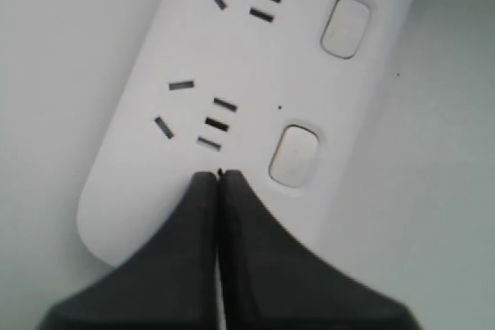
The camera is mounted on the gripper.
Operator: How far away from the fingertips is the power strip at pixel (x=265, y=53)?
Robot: Around 0.053 meters to the power strip at pixel (x=265, y=53).
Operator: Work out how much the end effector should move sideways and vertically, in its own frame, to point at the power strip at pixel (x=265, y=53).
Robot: Aligning the claw with the power strip at pixel (x=265, y=53) in the gripper's own frame takes 0.015 meters to the right and 0.040 meters up.
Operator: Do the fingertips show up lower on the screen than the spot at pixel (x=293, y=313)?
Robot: No.
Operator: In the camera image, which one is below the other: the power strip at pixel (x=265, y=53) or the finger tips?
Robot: The finger tips appear below the power strip at pixel (x=265, y=53) in the camera image.
